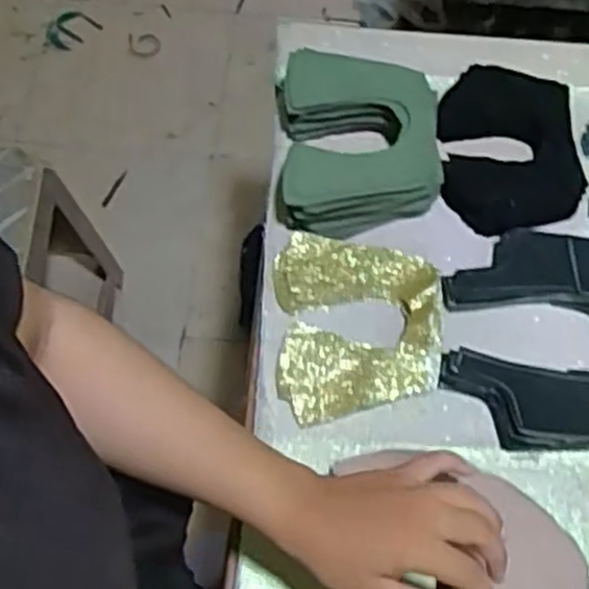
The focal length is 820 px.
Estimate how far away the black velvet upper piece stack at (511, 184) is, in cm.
75.1
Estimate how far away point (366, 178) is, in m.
0.707
